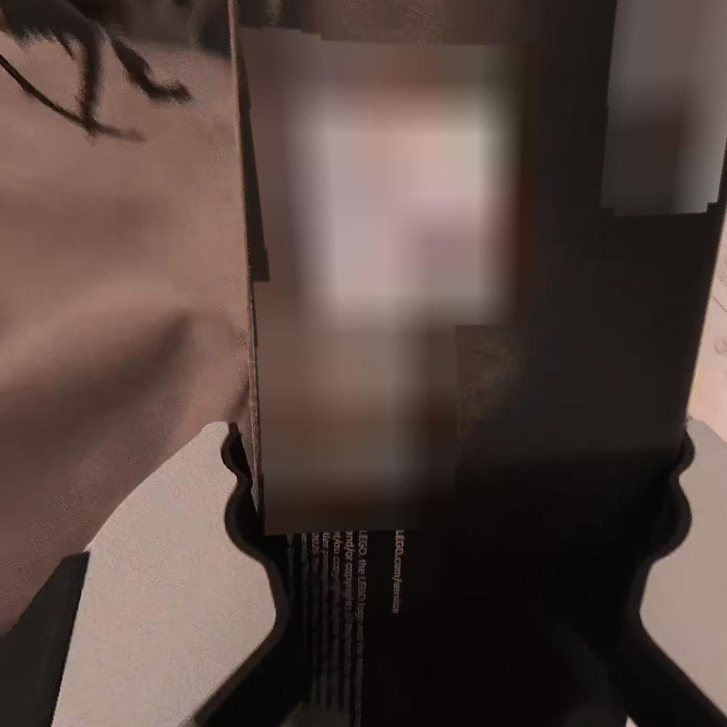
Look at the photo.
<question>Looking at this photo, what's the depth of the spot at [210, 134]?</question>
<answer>0.373 meters</answer>
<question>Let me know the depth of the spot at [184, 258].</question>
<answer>0.344 meters</answer>
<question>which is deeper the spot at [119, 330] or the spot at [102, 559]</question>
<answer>The spot at [119, 330]</answer>
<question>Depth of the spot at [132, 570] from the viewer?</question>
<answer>0.084 meters</answer>
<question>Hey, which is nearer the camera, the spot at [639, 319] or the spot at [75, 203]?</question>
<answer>The spot at [639, 319]</answer>
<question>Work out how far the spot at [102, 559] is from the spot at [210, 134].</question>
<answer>0.335 meters</answer>
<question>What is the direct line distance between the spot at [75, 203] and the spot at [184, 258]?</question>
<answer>0.055 meters</answer>
